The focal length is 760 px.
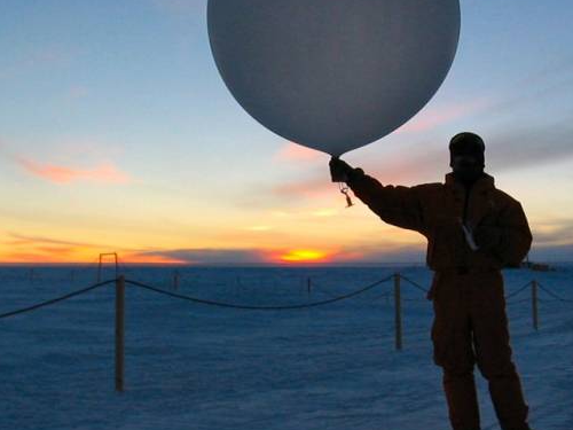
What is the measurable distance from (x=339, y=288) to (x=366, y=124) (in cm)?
3663

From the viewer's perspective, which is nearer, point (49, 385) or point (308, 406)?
point (308, 406)

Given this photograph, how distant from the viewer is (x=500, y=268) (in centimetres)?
410

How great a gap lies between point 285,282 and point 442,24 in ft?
138

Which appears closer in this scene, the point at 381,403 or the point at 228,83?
the point at 228,83

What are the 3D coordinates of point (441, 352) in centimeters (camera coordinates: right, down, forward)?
(84, 74, 415)

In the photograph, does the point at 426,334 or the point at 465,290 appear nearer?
the point at 465,290

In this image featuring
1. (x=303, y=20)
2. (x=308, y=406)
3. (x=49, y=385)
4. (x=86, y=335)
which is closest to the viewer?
(x=303, y=20)

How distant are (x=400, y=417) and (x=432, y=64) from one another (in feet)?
8.35

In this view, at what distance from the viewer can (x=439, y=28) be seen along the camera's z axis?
13.3 feet

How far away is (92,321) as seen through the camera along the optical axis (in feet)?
50.5

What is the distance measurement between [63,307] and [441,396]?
15.2 meters

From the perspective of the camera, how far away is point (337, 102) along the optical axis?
13.1ft

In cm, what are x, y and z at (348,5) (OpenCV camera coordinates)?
(32, -108, 388)

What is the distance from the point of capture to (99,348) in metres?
10.6

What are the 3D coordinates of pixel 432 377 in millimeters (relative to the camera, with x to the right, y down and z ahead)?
(1411, 1566, 7391)

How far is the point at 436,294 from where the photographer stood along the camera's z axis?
4.19 meters

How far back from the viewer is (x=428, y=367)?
8.21 metres

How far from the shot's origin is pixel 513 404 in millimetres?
4108

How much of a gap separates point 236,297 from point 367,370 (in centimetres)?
1977

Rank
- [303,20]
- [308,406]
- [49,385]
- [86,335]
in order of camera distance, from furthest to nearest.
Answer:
[86,335], [49,385], [308,406], [303,20]

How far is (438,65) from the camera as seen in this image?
4128 millimetres

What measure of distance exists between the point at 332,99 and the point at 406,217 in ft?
2.56
